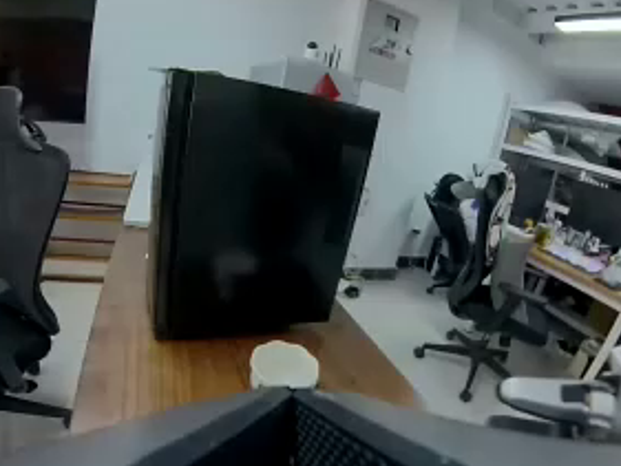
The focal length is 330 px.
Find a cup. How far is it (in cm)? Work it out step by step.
Pixel: (283, 365)
Edges: (250, 364), (317, 364)
Size in the image = 317 − 250 = 67 px
Actual size ≈ 10.6 cm
Depth = focal length × actual size / size in the image = 330 × 10.6 / 67 = 52.2 cm
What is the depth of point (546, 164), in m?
2.845
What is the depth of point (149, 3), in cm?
173.9
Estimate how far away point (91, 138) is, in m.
1.911
